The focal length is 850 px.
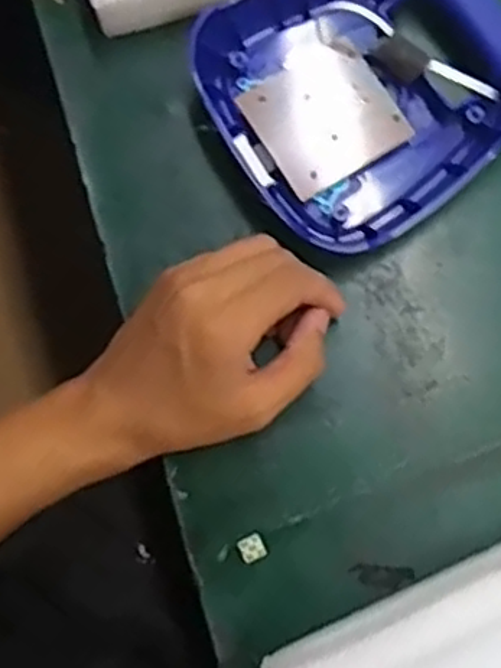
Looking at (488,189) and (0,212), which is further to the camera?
(0,212)

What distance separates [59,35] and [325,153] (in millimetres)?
189

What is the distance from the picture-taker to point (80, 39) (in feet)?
1.723

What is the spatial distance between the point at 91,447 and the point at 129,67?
234 millimetres

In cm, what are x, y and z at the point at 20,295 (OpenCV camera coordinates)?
(-36.5, -6.4, 136.8)

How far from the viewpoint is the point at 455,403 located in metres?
0.490

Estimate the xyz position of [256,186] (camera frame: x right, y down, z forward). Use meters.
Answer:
(0.003, -0.083, 0.474)

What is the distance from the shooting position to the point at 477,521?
482 millimetres

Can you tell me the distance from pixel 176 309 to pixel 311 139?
0.135 m

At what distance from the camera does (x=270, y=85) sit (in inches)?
19.43

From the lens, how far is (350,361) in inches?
19.40

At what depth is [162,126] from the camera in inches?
19.97

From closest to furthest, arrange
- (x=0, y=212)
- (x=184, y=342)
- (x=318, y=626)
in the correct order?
1. (x=184, y=342)
2. (x=318, y=626)
3. (x=0, y=212)

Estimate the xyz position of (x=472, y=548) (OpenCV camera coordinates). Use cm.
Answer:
(12.2, 11.7, 48.0)

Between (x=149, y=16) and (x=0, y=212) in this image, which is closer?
(x=149, y=16)

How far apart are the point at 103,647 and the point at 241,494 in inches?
5.46

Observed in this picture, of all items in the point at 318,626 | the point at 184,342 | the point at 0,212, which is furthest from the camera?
the point at 0,212

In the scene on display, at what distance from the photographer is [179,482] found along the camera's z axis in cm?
49.2

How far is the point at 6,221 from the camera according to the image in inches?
52.44

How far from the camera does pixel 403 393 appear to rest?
19.31 inches

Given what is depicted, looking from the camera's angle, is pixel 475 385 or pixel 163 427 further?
pixel 475 385

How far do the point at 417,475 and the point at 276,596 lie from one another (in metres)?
0.102

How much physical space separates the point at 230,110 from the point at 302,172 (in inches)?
2.31
